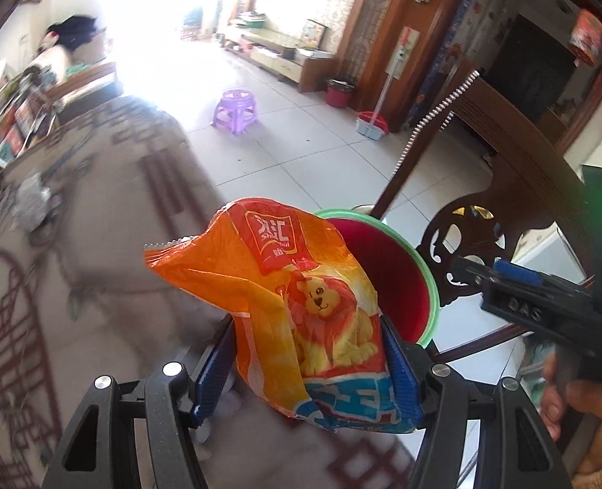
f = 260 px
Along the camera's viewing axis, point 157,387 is 62 mm out.
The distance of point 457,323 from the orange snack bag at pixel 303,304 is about 1324 mm.
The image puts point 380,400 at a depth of 82 mm.
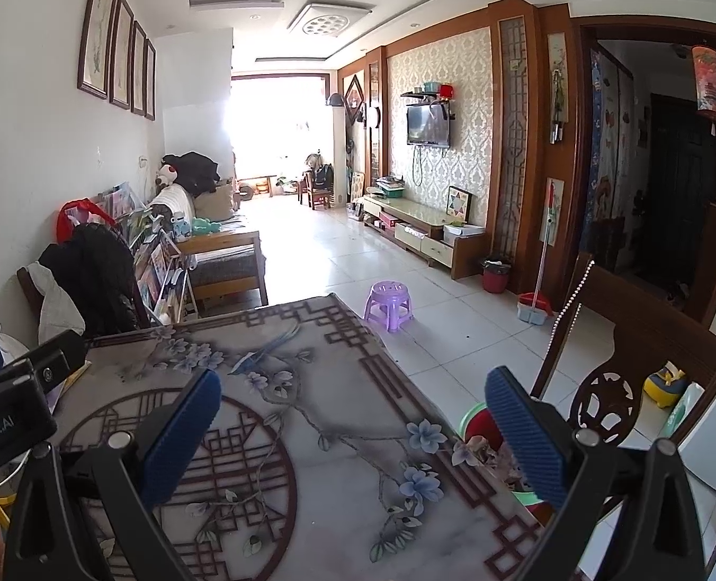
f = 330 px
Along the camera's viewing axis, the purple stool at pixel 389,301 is 1991 mm out.
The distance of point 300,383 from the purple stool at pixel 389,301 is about 1474 mm.
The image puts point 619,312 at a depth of 473 mm.
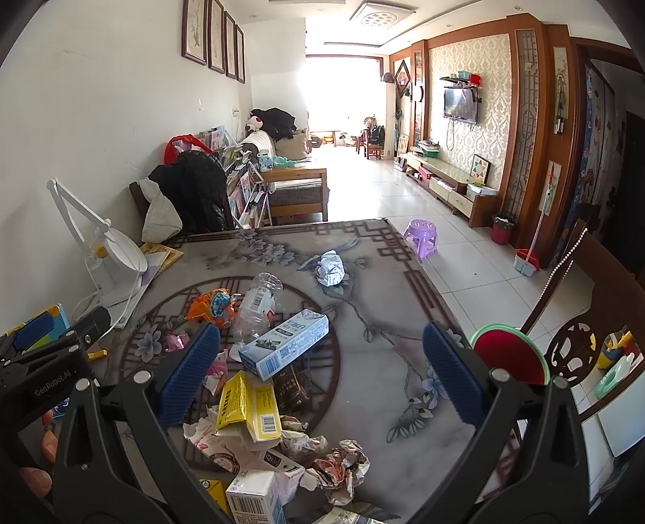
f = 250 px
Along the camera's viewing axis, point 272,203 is 2121 mm out.
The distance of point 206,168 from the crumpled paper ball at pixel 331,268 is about 664 mm.
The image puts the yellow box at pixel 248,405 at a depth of 238 mm.
